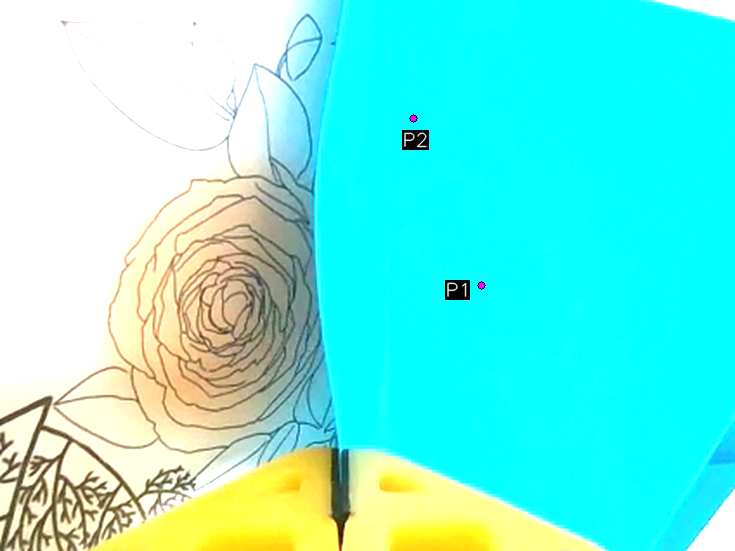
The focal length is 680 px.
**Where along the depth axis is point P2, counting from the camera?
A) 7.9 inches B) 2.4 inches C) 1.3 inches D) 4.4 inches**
D)

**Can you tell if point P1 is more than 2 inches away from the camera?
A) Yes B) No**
A)

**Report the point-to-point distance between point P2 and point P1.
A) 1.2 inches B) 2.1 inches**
A)

